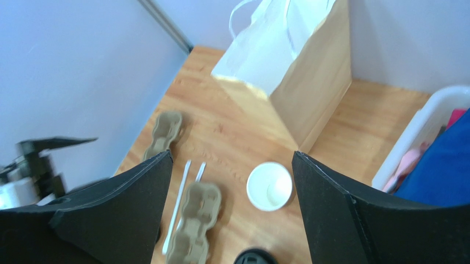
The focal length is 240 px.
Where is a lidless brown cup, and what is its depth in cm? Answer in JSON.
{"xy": [269, 185], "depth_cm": 44.8}
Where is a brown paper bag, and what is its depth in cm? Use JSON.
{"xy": [297, 72], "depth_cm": 32.6}
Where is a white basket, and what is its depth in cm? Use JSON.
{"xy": [419, 138], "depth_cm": 36.2}
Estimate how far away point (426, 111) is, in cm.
36.6
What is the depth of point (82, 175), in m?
0.755
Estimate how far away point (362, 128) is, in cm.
49.8
